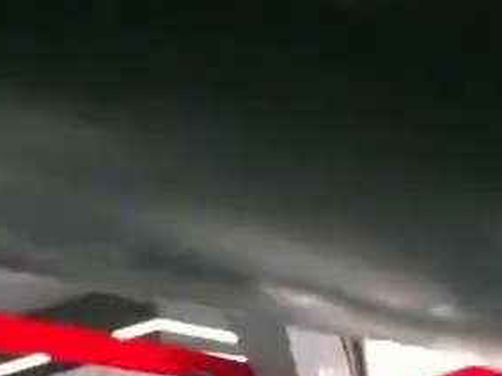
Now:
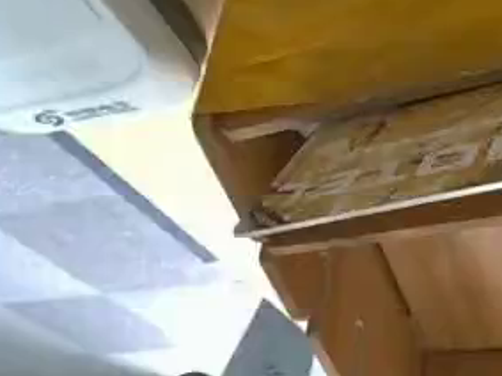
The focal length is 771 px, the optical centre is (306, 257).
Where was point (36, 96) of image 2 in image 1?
out of view
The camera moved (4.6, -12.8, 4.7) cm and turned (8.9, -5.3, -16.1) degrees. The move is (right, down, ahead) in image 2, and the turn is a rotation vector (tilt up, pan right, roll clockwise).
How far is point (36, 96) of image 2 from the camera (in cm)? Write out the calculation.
In image 1: out of view, so can't triangulate
Depth ≈ 22.4 cm
